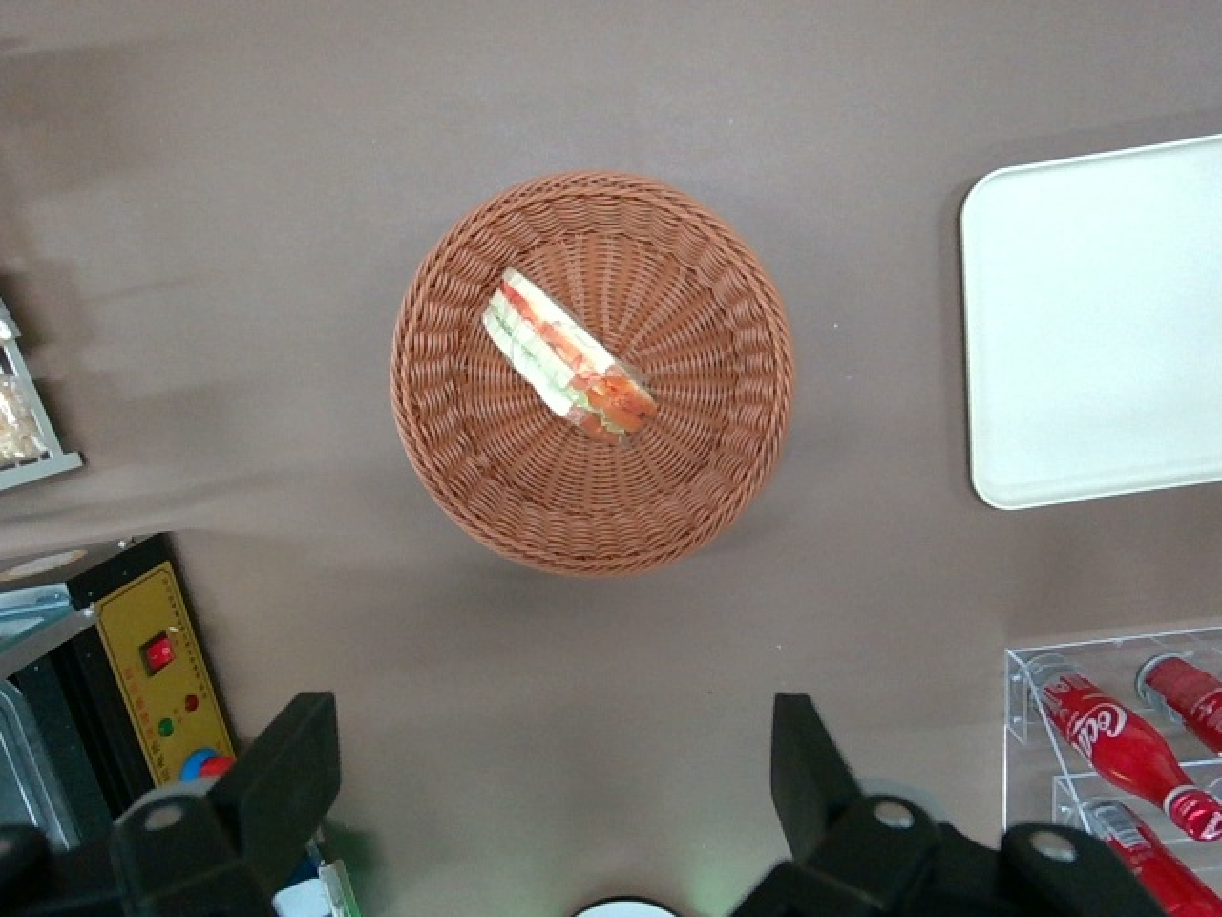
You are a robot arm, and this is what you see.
Prompt: What's the actual width across the round wicker basket at (461, 476)?
A: 17.0 cm
B: 49.7 cm
C: 29.1 cm
Response: C

Prompt: What's the overall length of the sandwich at (564, 356)?
A: 30.4 cm
B: 62.3 cm
C: 14.9 cm
Response: C

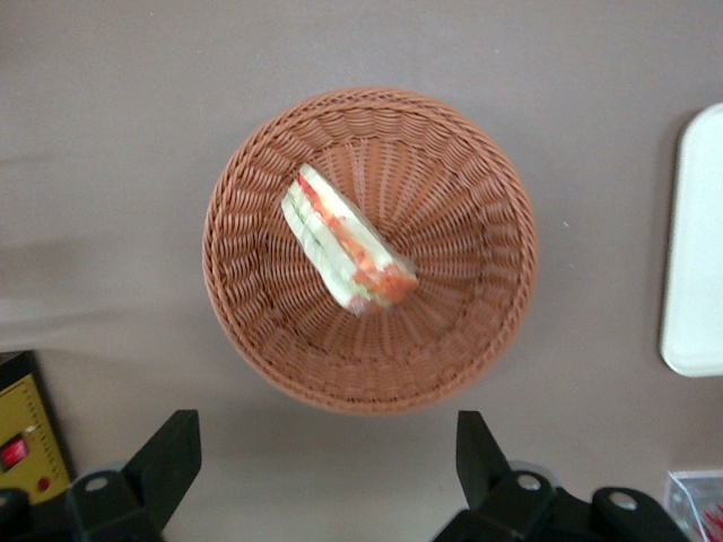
Prompt: What's the actual width across the round brown wicker basket at (242, 339)?
A: 12.4 cm
B: 18.9 cm
C: 28.9 cm
Response: C

